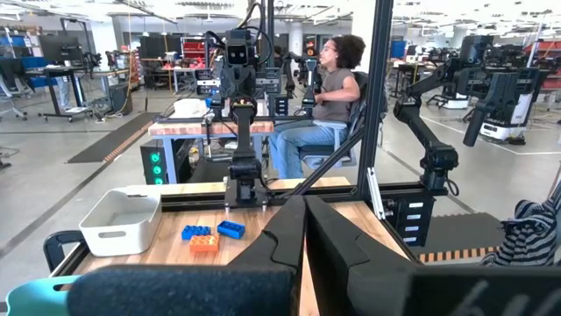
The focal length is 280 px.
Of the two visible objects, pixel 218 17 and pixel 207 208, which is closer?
pixel 207 208

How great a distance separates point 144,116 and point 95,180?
235.2 cm

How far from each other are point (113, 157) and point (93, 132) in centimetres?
137.4

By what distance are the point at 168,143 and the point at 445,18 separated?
4551 millimetres

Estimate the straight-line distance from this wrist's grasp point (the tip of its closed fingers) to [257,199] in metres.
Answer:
0.728

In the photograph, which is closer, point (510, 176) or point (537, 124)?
point (510, 176)

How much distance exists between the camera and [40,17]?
4.479 metres

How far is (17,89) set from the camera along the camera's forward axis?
14.657ft

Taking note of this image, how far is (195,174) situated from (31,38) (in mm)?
4566

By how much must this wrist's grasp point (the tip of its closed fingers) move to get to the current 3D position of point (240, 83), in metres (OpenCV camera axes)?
(-0.099, -0.181, 0.489)

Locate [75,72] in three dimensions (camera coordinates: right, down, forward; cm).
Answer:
(-340.9, -145.5, 463.0)

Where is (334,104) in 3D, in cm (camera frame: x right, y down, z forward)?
(38.4, -41.3, 210.3)

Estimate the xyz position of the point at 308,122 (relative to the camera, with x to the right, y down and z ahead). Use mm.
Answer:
(192, -288, 2140)

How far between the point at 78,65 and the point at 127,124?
1.208 meters

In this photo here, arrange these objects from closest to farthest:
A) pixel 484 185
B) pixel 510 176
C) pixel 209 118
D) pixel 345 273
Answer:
pixel 345 273
pixel 209 118
pixel 484 185
pixel 510 176

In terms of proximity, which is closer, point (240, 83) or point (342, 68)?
point (240, 83)

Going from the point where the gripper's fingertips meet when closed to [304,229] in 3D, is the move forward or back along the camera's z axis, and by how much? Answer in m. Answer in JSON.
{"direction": "back", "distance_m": 0.026}

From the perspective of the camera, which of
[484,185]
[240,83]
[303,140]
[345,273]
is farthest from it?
[484,185]

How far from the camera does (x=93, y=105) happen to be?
4.925 metres

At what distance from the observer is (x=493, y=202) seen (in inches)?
101.01

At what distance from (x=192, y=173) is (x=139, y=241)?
1645 mm

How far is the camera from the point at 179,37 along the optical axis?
15.575 ft

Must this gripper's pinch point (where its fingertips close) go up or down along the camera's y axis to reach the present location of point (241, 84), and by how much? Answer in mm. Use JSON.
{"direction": "up", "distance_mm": 180}

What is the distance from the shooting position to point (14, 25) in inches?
172.04

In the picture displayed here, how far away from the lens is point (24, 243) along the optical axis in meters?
1.983

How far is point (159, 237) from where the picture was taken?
2.283 ft

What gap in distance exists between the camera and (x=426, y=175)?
0.913 meters
